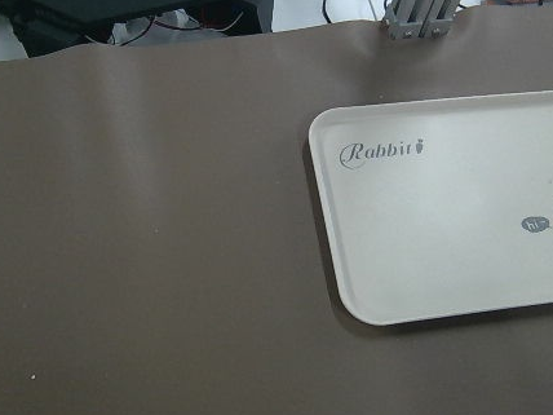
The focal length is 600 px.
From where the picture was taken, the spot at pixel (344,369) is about 498 millimetres away.
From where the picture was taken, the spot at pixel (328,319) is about 515 millimetres away.
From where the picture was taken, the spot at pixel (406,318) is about 517 millimetres away.
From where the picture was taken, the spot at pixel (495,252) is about 555 millimetres away.
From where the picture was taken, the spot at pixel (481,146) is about 606 millimetres away.
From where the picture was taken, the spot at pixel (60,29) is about 617 millimetres away.
